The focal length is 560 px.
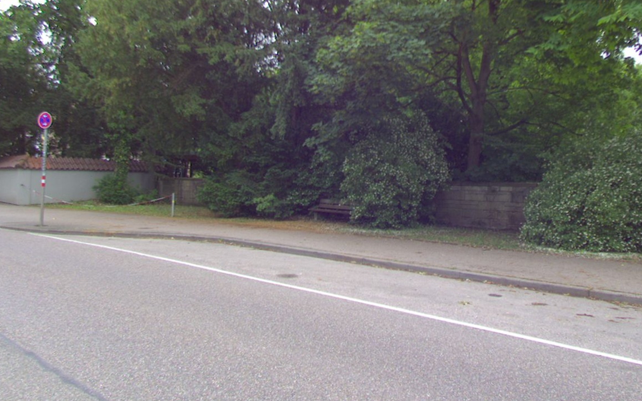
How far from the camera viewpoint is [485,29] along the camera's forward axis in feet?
43.1

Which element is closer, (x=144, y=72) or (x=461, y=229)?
(x=461, y=229)

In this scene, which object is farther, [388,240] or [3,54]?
[3,54]

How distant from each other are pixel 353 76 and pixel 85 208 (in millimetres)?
15575

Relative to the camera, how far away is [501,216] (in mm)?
15040

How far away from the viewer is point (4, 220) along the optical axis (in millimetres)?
17904

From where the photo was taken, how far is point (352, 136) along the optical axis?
17.0 meters

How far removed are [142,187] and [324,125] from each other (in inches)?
548

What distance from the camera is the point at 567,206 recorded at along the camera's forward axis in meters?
11.0

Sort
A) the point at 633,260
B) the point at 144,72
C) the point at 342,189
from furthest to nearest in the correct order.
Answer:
the point at 144,72
the point at 342,189
the point at 633,260

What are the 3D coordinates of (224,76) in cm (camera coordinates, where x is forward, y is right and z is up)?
(1829, -318, 398)

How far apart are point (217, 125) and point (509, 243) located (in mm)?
10412

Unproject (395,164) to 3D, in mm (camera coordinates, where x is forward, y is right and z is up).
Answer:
(14589, 1970, 934)

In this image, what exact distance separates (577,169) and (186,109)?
11.0 metres

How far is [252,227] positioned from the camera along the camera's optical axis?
15.9 metres

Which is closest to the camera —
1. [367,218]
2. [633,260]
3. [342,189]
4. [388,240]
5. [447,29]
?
[633,260]

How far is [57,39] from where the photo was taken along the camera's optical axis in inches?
951

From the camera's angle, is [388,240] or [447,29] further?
[388,240]

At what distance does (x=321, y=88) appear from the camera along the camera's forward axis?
42.1ft

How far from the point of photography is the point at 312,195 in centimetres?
1755

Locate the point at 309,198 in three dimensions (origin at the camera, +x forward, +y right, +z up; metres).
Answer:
(17.60, -0.34, 0.07)

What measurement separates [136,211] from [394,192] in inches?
459

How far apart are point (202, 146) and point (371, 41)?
9.43 m
